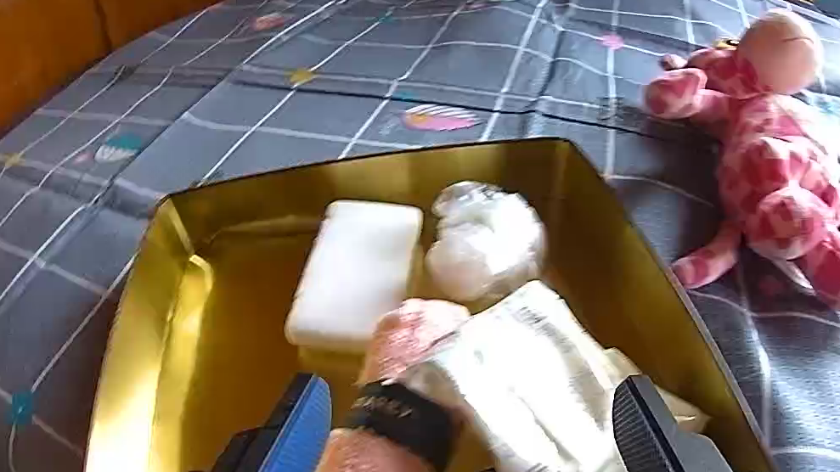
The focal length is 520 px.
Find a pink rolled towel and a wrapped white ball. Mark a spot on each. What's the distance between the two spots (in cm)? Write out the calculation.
Pink rolled towel: pixel (381, 465), depth ≈ 18.7 cm
Wrapped white ball: pixel (487, 239), depth ≈ 27.1 cm
Difference in the image plane ≈ 9.8 cm
Depth difference = 27.1 - 18.7 = 8.4 cm
Distance = √(difference in the image plane² + depth difference²) = √(9.8² + 8.4²) = 12.9 cm
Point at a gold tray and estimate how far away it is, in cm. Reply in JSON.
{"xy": [151, 295], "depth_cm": 26.1}
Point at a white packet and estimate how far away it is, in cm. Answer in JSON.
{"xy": [543, 405], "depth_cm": 18.8}
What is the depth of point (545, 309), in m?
0.22
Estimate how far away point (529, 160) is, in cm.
33.8
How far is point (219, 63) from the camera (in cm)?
54.7
